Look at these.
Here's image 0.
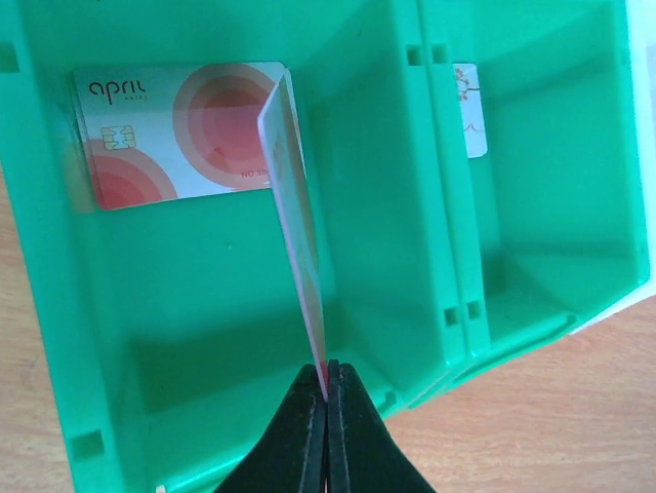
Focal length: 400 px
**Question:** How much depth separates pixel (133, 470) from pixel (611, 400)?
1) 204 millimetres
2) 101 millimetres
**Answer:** 1)

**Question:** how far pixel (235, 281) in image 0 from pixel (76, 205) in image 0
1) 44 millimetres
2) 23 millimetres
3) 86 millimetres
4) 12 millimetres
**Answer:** 3)

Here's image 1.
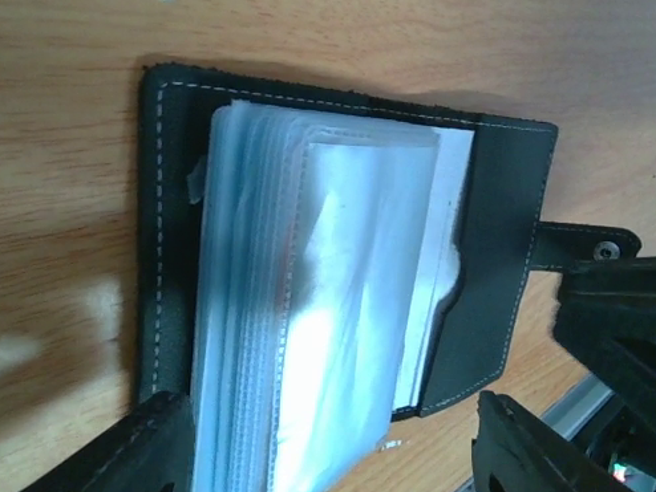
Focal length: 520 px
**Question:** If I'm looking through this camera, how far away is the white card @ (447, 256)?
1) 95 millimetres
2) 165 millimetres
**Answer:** 2)

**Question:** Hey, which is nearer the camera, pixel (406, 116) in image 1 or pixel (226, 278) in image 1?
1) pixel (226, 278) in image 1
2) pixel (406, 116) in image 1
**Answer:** 1)

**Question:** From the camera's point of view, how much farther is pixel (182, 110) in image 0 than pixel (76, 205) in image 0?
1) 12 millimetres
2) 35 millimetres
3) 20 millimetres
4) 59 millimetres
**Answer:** 4)

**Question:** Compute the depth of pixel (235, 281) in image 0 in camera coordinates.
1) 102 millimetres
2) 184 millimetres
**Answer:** 2)

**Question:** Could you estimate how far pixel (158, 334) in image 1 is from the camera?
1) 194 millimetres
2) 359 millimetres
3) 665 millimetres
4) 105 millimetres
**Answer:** 4)

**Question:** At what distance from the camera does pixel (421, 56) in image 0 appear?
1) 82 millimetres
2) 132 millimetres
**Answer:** 2)

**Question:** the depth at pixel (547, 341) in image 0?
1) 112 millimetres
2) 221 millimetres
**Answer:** 2)

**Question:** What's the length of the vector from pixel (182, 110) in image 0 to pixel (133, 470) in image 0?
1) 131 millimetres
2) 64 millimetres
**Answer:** 1)

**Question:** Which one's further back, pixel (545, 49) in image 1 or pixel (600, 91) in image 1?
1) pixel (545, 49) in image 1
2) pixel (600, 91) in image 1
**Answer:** 2)

